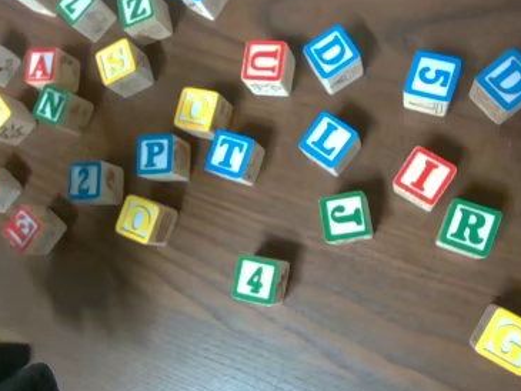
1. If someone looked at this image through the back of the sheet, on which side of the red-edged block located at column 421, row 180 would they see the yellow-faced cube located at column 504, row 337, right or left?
Left.
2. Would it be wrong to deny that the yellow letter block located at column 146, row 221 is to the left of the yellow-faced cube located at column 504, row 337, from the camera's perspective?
Yes.
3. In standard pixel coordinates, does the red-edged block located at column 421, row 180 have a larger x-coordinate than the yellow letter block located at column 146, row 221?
Yes.
